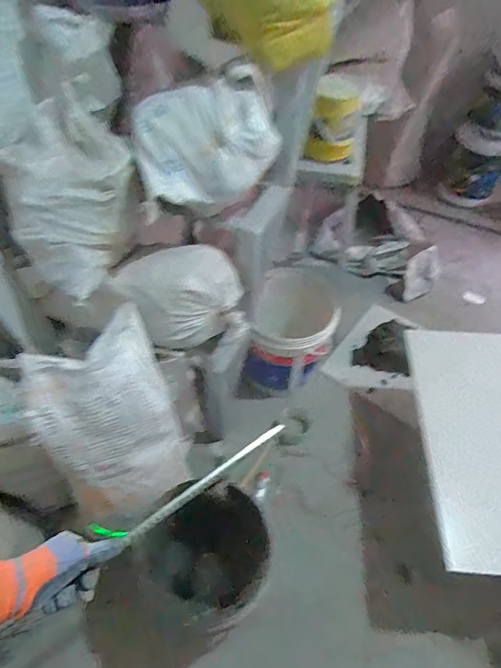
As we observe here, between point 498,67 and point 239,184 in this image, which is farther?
point 498,67

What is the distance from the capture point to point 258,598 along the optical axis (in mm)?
1048

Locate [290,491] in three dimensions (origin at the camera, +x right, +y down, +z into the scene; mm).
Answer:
(111, 445, 1169)

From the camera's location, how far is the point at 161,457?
95.9 centimetres

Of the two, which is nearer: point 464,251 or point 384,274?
point 384,274

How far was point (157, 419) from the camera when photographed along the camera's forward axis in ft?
2.993

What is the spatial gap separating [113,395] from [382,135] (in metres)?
1.417

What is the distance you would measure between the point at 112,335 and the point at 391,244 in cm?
112.6

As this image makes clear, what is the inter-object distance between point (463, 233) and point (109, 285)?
145.2 cm

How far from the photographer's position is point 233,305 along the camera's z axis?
3.029ft

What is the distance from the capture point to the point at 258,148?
0.780 m

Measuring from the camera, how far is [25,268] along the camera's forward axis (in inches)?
35.10

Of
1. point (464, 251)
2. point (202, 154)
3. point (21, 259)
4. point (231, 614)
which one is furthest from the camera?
point (464, 251)

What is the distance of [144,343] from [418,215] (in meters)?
1.314

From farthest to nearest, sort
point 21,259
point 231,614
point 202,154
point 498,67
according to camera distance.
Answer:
1. point 498,67
2. point 231,614
3. point 21,259
4. point 202,154

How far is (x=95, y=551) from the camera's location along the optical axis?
468mm

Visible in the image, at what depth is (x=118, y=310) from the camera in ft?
2.776

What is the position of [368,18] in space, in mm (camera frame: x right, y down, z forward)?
(274, -734, 1057)

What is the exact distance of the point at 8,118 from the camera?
2.501 feet

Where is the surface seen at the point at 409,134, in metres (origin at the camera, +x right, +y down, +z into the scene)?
(0.580, -0.724, 1.630)

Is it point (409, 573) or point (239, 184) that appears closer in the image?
point (239, 184)

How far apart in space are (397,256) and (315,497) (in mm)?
889

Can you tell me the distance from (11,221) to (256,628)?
107.9 cm
